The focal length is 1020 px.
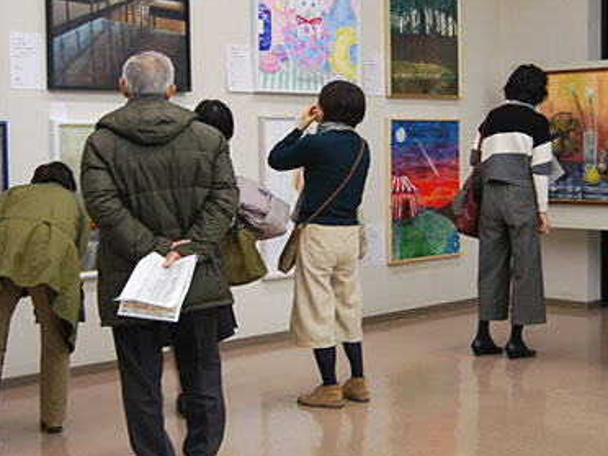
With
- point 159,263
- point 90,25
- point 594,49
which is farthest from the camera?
point 594,49

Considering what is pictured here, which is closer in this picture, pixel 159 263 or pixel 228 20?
pixel 159 263

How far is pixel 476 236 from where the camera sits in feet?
22.6

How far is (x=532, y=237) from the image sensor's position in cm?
664

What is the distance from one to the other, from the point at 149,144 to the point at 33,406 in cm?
220

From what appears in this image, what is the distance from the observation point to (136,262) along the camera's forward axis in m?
4.02

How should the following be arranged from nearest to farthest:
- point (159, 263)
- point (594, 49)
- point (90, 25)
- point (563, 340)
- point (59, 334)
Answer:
point (159, 263) → point (59, 334) → point (90, 25) → point (563, 340) → point (594, 49)

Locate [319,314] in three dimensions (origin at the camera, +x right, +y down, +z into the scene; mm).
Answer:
(80, 449, 5317)

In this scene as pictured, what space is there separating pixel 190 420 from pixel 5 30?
2.81 m

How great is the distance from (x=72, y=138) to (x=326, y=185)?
1817mm

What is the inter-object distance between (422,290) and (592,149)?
1808 millimetres

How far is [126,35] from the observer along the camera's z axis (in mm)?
6398

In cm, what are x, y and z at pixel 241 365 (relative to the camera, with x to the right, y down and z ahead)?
(-41, 88, 660)

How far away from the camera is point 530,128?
6568 mm

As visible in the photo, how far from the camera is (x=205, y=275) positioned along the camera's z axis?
4.12 m

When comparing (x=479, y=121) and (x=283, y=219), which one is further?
(x=479, y=121)

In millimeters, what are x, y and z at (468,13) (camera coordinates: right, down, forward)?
(1451, -1892, 9027)

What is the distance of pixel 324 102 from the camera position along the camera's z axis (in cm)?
530

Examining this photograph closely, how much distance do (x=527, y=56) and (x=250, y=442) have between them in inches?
217

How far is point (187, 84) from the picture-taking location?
6.75m

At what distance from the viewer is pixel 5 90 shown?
5.92m

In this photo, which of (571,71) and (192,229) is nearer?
(192,229)

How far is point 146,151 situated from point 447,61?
5.21m
